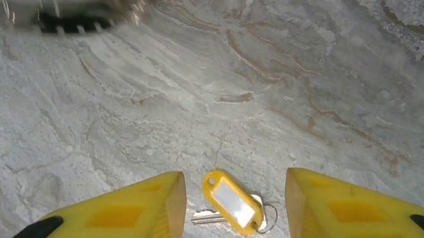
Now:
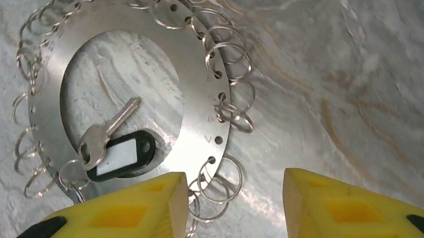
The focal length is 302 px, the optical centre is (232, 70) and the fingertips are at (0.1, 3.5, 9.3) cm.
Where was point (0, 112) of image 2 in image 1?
[6, 113]
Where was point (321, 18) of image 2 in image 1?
out of view
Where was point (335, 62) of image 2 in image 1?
[230, 5]
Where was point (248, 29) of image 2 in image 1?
[175, 1]
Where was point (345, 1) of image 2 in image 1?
out of view
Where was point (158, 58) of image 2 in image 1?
[121, 36]
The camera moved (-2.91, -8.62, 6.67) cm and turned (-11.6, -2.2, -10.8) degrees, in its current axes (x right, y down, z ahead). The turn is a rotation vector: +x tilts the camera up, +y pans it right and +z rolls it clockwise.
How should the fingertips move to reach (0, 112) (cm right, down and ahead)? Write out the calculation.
In image 1: (6, 113)
Lens distortion: small
With the camera's turn undone = (6, 113) rotated by (11.6, 2.2, 10.8) degrees = (24, 10)
Shift in y = 10 - 112 = -102 px
Pixels from centre = 10 - 70 = -60 px
Depth = (focal length · move down - pixels from centre · move ahead) / shift = (302 · (-8.62) - (-60) · 6.67) / (-102) = (-2603.24 - (-400.2)) / (-102) = -2203.04 / (-102) = 21.6 cm
Right of the camera ≈ -16.9 cm
Down from the camera ≈ 3.0 cm
Offset = (right, down, depth) - fingertips = (-16.9, 3.0, 21.6) - (0.1, 3.5, 9.3) = (-17.0, -0.5, 12.3) cm
Would the fingertips close on that exact spot? no
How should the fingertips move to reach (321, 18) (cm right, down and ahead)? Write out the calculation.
In image 1: out of view, so can't triangulate
Depth ≈ 14.3 cm
Right of the camera = (x - centre x) · depth / focal length = (321 - 232) · 14.3 / 302 = 4.2 cm
Down from the camera = (y - centre y) · depth / focal length = (18 - 70) · 14.3 / 302 = -2.5 cm
Offset = (right, down, depth) - fingertips = (4.2, -2.5, 14.3) - (0.1, 3.5, 9.3) = (4.1, -6.0, 5.0) cm
Would the fingertips close on that exact spot? no
